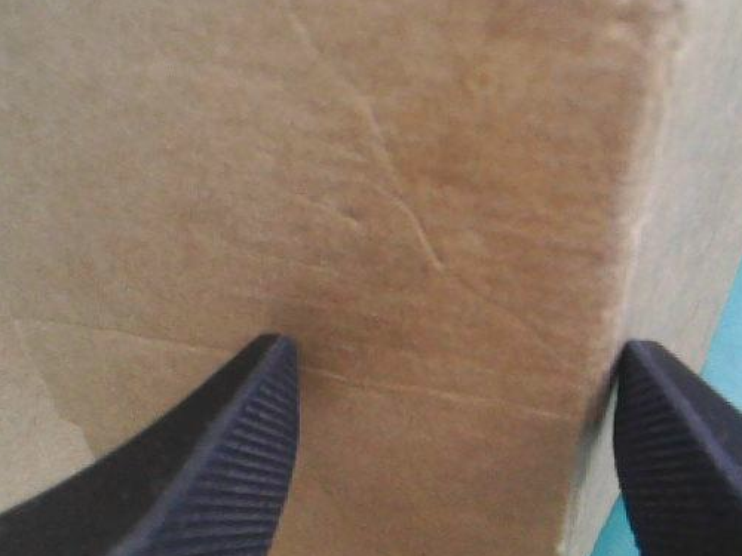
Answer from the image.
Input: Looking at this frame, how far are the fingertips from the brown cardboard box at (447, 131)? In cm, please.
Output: The brown cardboard box is located 4.9 centimeters from the end effector's fingertips.
